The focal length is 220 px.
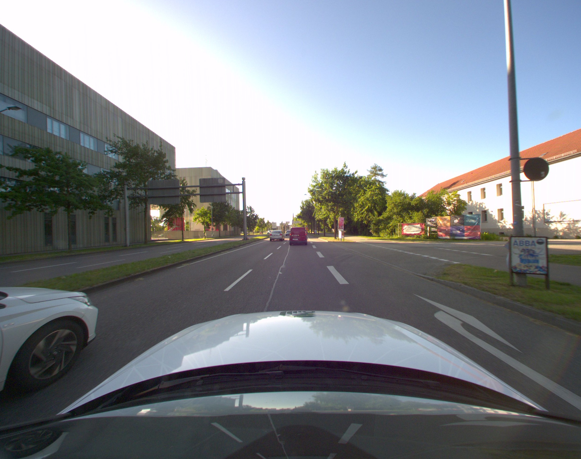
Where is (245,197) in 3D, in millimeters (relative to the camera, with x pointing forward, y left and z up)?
(26729, 6070, 3766)

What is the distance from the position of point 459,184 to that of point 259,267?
157 ft

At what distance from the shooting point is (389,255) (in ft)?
38.9

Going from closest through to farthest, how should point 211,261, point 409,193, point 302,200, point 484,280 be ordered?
point 484,280 → point 211,261 → point 409,193 → point 302,200

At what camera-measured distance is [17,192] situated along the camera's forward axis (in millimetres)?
17320

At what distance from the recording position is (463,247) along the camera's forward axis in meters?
14.6

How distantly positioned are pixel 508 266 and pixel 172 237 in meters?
54.3

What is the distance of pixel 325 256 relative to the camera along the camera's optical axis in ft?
39.3

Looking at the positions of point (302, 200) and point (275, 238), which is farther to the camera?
point (302, 200)

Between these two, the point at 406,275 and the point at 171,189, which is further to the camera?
the point at 171,189

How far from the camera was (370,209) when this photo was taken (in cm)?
4113

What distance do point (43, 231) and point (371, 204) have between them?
145ft

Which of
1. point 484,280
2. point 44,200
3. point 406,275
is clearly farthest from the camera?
point 44,200

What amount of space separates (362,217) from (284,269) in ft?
119

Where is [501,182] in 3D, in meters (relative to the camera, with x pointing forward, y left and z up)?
(30.19, -28.76, 6.28)

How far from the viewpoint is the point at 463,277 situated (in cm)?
615

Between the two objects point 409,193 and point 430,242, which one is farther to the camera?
point 409,193

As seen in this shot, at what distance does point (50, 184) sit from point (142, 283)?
20.2 meters

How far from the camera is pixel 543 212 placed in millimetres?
24761

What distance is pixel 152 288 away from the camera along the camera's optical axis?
19.5 feet

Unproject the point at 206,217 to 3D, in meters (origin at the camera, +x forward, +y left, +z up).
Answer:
(51.09, 20.77, 2.49)

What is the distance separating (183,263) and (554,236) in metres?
35.9

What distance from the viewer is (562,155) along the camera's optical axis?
72.9ft
